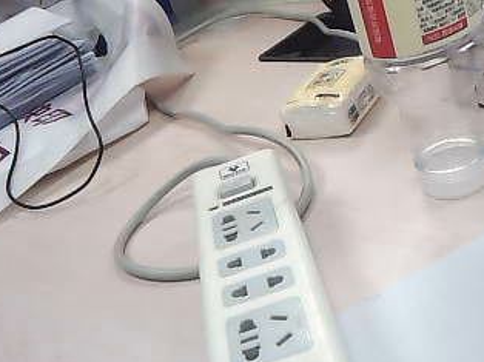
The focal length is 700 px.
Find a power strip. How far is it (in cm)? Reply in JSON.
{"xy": [265, 305], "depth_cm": 30.8}
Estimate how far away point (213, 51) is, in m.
0.782
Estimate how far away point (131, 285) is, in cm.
43.1
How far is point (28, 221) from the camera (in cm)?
56.0
